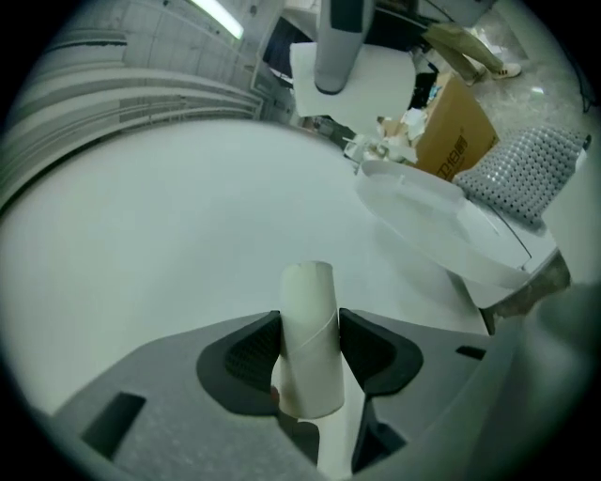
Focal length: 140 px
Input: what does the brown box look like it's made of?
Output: cardboard
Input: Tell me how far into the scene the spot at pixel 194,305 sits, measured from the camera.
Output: 148 mm.
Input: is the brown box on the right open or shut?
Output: open
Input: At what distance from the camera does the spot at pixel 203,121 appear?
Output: 1002 mm.
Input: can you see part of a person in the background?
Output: yes, someone's legs and shoe are visible at the top right.
